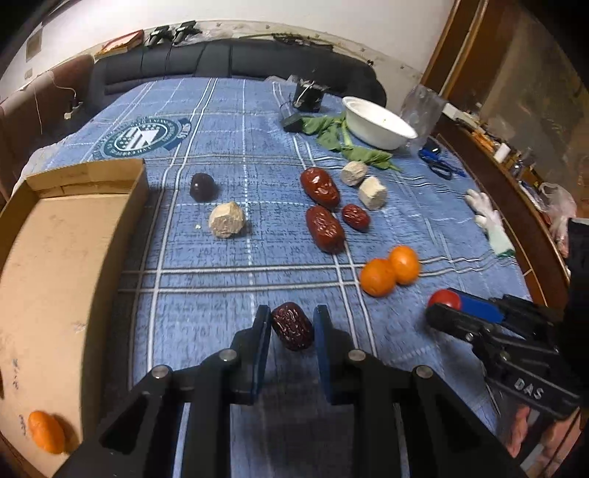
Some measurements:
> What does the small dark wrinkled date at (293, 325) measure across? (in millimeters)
18 mm.
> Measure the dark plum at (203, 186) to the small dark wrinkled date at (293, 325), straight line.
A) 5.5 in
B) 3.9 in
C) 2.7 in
A
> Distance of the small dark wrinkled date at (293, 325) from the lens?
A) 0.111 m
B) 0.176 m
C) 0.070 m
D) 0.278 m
A
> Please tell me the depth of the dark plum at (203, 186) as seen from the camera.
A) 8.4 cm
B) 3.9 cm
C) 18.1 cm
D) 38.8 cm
C
